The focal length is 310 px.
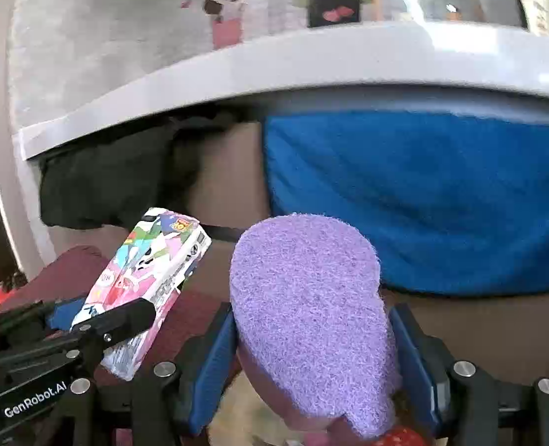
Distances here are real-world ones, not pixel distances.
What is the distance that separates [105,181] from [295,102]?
0.33m

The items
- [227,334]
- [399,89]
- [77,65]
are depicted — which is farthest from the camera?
[77,65]

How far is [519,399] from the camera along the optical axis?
5.3 centimetres

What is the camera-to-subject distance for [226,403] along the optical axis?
27.3cm

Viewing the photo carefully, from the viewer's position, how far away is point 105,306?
6.38 inches

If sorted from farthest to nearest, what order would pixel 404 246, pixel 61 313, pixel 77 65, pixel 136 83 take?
pixel 77 65 → pixel 136 83 → pixel 404 246 → pixel 61 313

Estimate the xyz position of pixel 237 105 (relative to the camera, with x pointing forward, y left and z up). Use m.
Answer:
(0.320, 0.044, 0.130)

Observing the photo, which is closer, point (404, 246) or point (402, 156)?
point (402, 156)

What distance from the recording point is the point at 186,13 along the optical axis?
932mm

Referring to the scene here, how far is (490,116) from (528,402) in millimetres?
238

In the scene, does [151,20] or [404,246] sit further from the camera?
[151,20]

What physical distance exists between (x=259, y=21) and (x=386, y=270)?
0.89 m

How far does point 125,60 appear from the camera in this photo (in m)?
1.02

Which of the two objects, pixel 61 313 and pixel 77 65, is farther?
pixel 77 65

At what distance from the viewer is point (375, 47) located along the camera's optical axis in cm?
20.5

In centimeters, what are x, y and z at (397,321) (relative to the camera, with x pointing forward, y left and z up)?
(9.7, -4.3, -3.5)

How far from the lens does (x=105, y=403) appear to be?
0.217ft

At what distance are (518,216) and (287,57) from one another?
24.9cm

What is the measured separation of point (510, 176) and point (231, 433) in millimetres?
337

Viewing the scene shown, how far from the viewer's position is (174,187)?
34.9 cm

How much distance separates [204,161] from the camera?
365 millimetres

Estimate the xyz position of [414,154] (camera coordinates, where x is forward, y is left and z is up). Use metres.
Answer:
(0.232, -0.117, 0.059)

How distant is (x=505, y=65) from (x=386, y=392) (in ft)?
0.77
